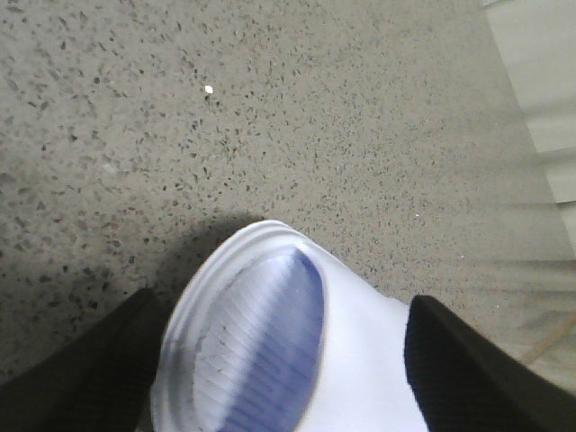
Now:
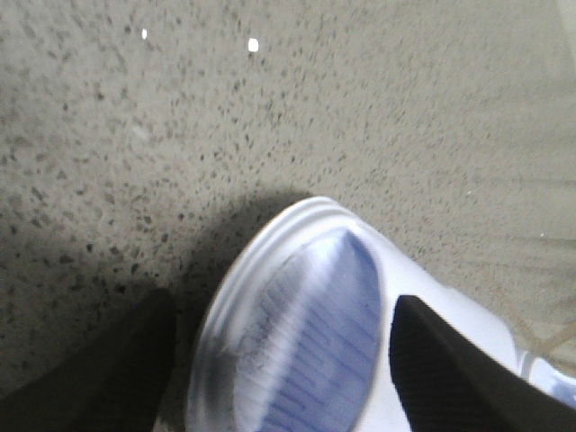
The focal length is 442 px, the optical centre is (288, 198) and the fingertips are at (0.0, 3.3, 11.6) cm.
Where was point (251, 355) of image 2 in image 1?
[210, 358]
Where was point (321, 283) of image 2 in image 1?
[275, 296]
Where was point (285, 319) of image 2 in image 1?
[241, 328]
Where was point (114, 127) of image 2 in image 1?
[86, 164]
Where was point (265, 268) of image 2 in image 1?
[220, 281]
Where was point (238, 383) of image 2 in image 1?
[199, 382]
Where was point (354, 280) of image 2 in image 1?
[306, 295]
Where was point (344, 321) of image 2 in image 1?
[297, 331]
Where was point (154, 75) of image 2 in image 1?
[120, 118]
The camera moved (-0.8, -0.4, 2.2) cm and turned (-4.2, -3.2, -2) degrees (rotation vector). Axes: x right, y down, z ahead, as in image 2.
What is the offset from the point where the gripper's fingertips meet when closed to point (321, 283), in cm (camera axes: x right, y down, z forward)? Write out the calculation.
Match in image 1: (275, 296)
Lens distortion: small
Corrected for the turn = (275, 296) rotated by (4.2, 3.2, 2) degrees = (297, 262)
Parallax in x = 297 - 321 = -24 px
Pixels from centre = 297 - 288 = 9 px
Depth = (focal length * move right - pixels from centre * move ahead) / parallax = (442 * (-0.8) - 9 * 2.2) / (-24) = (-353.6 - 19.8) / (-24) = -373.4 / (-24) = 15.6 cm
Right of the camera = (x - centre x) * depth / focal length = (321 - 288) * 15.6 / 442 = 1.2 cm
Down from the camera = (y - centre y) * depth / focal length = (283 - 198) * 15.6 / 442 = 3.0 cm
From the fingertips = (right, down, depth) - fingertips = (1.2, 3.0, 15.6) - (0.0, 3.3, 11.6) = (1.2, -0.3, 4.0) cm
Between the fingers? no
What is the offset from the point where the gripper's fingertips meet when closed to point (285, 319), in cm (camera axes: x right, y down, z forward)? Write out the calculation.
Match in image 1: (241, 328)
Lens distortion: small
Corrected for the turn = (241, 328) rotated by (4.2, 3.2, 2) degrees = (263, 292)
Parallax in y = 292 - 319 = -27 px
Pixels from centre = 292 - 198 = 94 px
Depth = (focal length * move down - pixels from centre * move ahead) / parallax = (442 * (-0.4) - 94 * 2.2) / (-27) = (-176.8 - 206.8) / (-27) = -383.6 / (-27) = 14.2 cm
Right of the camera = (x - centre x) * depth / focal length = (285 - 288) * 14.2 / 442 = -0.1 cm
Down from the camera = (y - centre y) * depth / focal length = (319 - 198) * 14.2 / 442 = 3.9 cm
From the fingertips = (right, down, depth) - fingertips = (-0.1, 3.9, 14.2) - (0.0, 3.3, 11.6) = (-0.1, 0.6, 2.6) cm
Between the fingers? no
